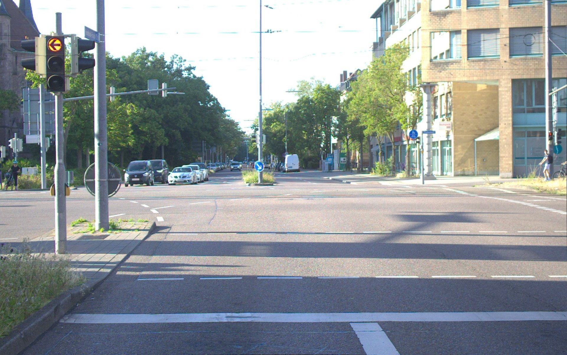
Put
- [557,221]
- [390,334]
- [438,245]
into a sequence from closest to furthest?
[390,334] → [438,245] → [557,221]

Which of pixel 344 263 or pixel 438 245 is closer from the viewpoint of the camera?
pixel 344 263

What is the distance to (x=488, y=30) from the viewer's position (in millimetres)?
70285

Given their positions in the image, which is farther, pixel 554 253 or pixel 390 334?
pixel 554 253

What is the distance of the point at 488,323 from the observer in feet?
30.1

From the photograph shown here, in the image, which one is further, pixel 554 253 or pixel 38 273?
pixel 554 253

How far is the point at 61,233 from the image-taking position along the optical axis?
725 inches

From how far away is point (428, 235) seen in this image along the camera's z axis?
1782 centimetres

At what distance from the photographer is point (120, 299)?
10.7 metres

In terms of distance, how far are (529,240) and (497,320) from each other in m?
8.12

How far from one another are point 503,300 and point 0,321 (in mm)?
5289

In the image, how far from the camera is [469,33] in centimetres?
7075

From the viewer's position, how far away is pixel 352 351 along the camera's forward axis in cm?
785

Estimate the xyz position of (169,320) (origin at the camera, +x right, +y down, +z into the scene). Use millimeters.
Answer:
(-1038, 1343, 9353)

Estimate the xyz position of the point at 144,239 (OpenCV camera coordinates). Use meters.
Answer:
(-2.34, 1.11, 17.25)

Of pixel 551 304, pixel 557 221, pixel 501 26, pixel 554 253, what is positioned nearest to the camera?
pixel 551 304

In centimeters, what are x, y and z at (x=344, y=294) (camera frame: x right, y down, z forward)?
(68, 130, 1100)

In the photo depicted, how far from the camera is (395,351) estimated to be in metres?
7.85

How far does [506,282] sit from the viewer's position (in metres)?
11.7

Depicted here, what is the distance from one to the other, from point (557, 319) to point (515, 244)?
7.22 m

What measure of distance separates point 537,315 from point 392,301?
1508 millimetres

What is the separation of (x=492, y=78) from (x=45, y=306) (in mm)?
63640

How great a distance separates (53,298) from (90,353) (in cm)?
200
